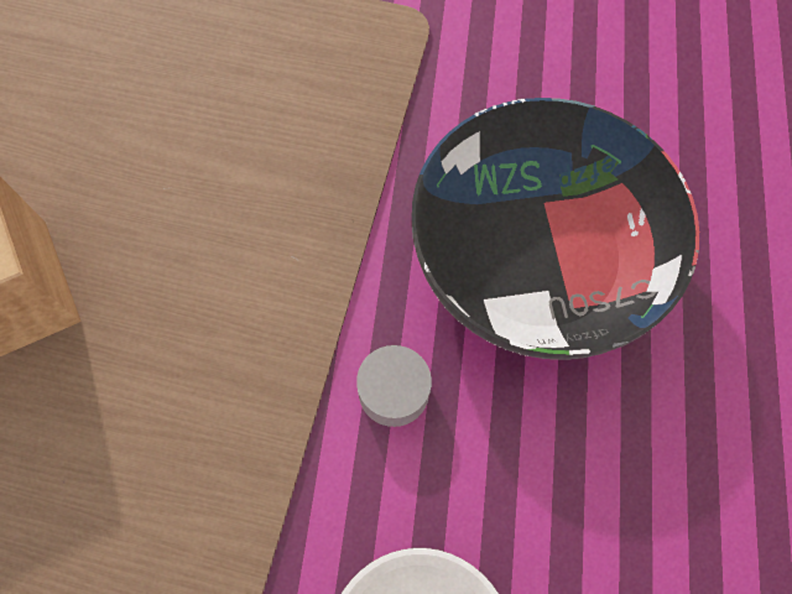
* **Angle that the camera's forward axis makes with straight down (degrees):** 21°
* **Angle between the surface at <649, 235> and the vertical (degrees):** 46°
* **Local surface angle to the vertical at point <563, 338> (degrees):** 52°
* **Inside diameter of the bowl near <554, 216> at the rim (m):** 0.106 m
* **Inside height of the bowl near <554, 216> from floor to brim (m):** 0.031 m
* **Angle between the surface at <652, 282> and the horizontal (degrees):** 49°
